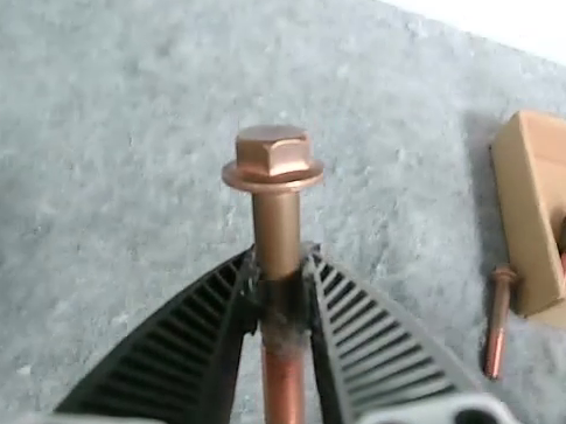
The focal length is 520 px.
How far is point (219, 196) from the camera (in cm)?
33.1
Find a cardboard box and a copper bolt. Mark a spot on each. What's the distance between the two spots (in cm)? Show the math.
Cardboard box: pixel (558, 166), depth: about 43.0 cm
Copper bolt: pixel (503, 277), depth: about 34.5 cm
Gap across the image: about 10.9 cm
Depth gap = 43.0 - 34.5 = 8.5 cm
Straight-line distance = sqrt(gap across the image^2 + depth gap^2) = sqrt(10.9^2 + 8.5^2) = 13.8 cm
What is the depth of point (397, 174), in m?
0.381
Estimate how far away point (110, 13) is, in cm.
39.2
